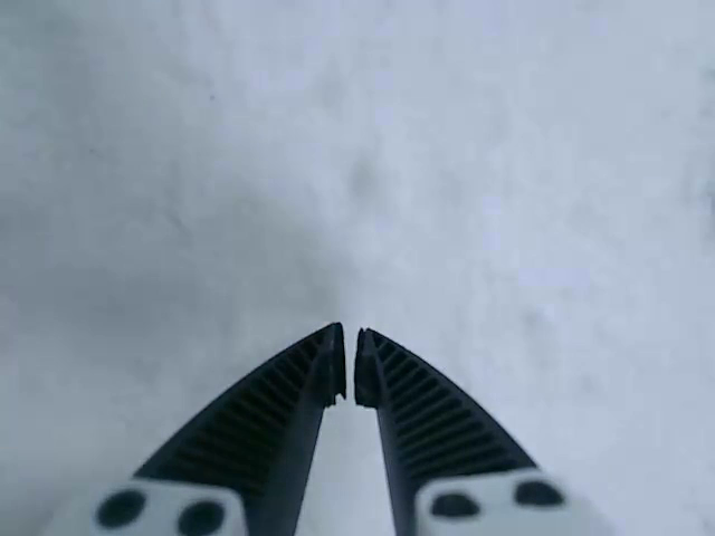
[INFO] depth at pixel (x=657, y=415) (mm): 141
[INFO] straight-line distance pixel (x=697, y=219) to pixel (x=190, y=191) (mm): 125
[INFO] lens-to-pixel (x=190, y=191) distance (mm): 125
